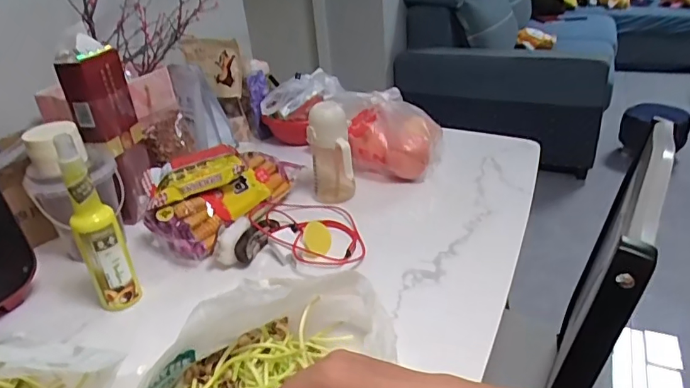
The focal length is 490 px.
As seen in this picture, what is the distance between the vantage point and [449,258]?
0.70m

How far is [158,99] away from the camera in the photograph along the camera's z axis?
94.4 centimetres

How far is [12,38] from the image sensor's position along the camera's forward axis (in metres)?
0.87

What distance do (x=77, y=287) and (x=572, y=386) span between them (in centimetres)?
68.7

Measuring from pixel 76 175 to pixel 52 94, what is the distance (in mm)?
351

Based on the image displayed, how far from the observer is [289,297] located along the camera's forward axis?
510 millimetres

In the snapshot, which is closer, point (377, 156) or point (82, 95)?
point (82, 95)

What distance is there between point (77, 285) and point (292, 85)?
538 mm

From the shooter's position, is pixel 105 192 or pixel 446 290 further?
pixel 105 192

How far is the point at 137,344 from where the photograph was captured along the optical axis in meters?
0.66

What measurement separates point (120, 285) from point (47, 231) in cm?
23.5

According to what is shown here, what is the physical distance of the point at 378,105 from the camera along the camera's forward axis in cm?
93.8

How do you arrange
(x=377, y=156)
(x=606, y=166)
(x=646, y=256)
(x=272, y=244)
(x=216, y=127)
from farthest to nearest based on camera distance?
(x=606, y=166) > (x=216, y=127) > (x=377, y=156) > (x=272, y=244) > (x=646, y=256)

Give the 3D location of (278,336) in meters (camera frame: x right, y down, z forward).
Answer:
(-0.076, 0.164, 0.563)

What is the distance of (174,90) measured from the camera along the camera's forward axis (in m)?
1.00

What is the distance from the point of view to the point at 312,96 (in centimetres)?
100.6

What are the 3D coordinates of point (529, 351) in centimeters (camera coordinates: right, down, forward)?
(38.0, 32.5, 100.0)

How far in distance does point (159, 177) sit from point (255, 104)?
0.35 meters

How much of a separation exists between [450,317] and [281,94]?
592 mm

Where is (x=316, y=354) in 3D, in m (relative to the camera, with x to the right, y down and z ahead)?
(-0.031, 0.175, 0.533)

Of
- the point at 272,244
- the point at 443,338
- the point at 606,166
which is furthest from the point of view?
the point at 606,166

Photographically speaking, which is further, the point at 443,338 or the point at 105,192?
the point at 105,192

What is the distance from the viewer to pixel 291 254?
0.71m
